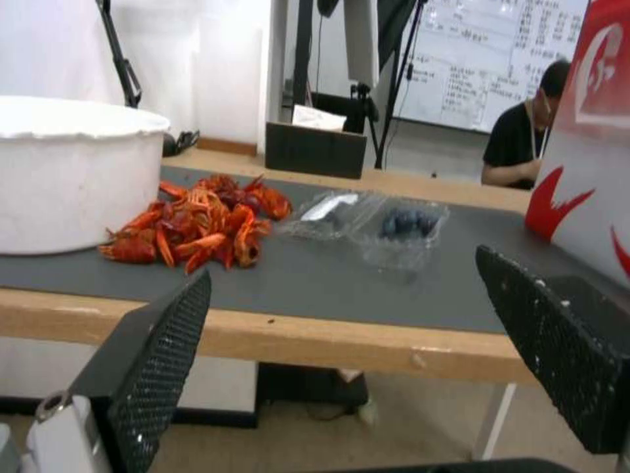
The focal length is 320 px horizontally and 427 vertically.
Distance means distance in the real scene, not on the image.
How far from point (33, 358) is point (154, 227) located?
108.5cm

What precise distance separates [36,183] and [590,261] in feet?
2.27

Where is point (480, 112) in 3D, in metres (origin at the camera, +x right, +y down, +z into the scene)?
(1.423, -0.827, 2.739)

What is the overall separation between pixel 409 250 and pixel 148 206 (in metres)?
0.31

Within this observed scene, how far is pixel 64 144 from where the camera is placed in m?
0.27

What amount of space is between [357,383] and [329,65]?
201.8 cm

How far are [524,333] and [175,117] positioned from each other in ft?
2.94

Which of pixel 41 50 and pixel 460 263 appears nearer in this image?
pixel 460 263

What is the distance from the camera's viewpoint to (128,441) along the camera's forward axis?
0.230 feet

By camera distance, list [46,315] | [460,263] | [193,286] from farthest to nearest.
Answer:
[460,263] → [46,315] → [193,286]

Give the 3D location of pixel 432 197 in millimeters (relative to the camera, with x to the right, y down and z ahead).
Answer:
(263, -71, 711)

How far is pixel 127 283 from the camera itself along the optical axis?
0.936 feet

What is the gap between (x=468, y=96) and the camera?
2.69 metres

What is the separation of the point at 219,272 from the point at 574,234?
537 millimetres

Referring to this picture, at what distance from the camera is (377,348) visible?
267 mm

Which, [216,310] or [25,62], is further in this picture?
[25,62]

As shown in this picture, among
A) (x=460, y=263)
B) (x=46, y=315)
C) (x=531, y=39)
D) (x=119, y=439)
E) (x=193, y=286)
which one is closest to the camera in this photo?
(x=119, y=439)

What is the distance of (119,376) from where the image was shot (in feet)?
0.23

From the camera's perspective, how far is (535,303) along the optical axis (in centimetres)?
8.7

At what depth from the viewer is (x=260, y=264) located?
1.140 feet

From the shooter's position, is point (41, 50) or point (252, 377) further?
point (252, 377)

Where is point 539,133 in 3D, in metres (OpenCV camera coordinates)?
(1.377, -0.492, 1.941)

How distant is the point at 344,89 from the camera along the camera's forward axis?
2635mm
